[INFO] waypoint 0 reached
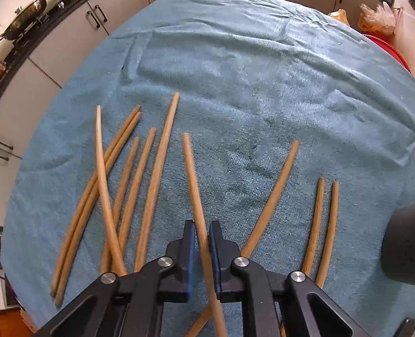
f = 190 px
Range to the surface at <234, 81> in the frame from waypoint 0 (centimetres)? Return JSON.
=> {"answer_cm": 16.4}
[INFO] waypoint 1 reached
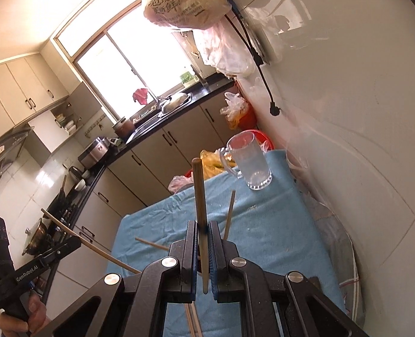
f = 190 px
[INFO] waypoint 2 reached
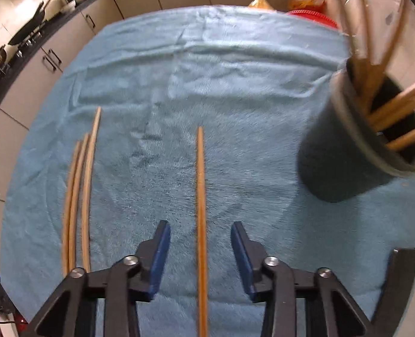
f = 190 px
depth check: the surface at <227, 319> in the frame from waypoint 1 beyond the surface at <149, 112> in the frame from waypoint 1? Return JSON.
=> {"answer": false}
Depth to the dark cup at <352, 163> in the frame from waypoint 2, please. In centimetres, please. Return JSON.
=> {"answer_cm": 8.3}
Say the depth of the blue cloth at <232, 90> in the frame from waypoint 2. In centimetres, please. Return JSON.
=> {"answer_cm": 19.4}
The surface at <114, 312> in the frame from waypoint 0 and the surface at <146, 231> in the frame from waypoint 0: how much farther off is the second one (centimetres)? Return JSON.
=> {"answer_cm": 8.0}
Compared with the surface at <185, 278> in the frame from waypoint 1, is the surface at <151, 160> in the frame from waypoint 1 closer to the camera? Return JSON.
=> {"answer": false}
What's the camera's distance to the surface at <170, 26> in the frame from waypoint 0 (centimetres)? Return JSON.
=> {"answer_cm": 21.1}
